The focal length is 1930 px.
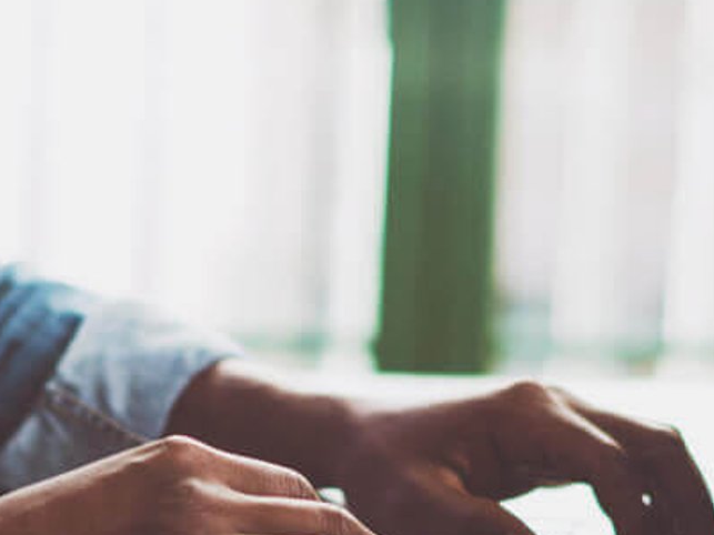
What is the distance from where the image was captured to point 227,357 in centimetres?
111

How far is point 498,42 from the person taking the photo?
7.03ft

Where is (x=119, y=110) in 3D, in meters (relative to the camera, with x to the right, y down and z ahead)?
(-0.29, -0.19, 2.35)

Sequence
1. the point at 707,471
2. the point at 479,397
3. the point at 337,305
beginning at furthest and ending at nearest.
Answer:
the point at 337,305, the point at 707,471, the point at 479,397

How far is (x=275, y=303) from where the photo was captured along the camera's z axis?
2.39m

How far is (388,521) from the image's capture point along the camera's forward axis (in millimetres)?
918

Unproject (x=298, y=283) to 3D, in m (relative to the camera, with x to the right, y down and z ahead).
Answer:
(-0.07, 0.02, 2.38)

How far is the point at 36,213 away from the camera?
234 centimetres

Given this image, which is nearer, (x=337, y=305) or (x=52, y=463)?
(x=52, y=463)

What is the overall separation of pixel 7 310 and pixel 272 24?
4.03 ft

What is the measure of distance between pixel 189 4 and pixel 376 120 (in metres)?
0.31

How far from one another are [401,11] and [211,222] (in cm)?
41

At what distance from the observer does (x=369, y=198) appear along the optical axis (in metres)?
2.23

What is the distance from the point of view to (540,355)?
2.32m

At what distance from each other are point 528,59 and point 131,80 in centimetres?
49

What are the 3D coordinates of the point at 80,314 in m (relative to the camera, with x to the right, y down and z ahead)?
(-0.16, 0.03, 1.13)

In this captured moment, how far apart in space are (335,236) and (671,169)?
0.42 m

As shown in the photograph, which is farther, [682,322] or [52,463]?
[682,322]

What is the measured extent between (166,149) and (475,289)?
0.44m

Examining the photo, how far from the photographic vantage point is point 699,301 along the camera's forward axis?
2.48 meters

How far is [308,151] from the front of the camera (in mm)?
2325

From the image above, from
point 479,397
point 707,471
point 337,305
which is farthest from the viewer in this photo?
point 337,305
